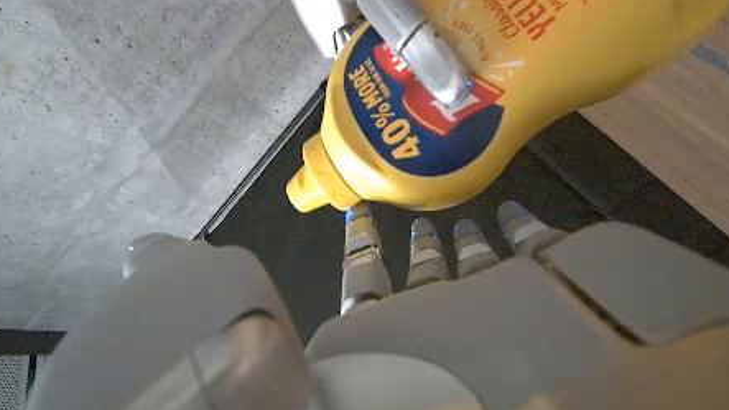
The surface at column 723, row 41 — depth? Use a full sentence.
The distance from the camera to the surface at column 723, row 41 is 25.0 cm.

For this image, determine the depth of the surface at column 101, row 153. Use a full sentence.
The distance from the camera to the surface at column 101, row 153 is 90.2 cm.

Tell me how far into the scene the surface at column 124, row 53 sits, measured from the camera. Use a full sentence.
The camera sees the surface at column 124, row 53 at a depth of 78.1 cm.

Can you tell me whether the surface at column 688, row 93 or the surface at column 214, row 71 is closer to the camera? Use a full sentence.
Checking the surface at column 688, row 93 against the surface at column 214, row 71, the one with less depth is the surface at column 688, row 93.

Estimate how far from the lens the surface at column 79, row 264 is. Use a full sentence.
From the viewpoint of this photo, the surface at column 79, row 264 is 109.8 cm away.

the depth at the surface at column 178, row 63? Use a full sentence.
The scene depth at the surface at column 178, row 63 is 83.9 cm.

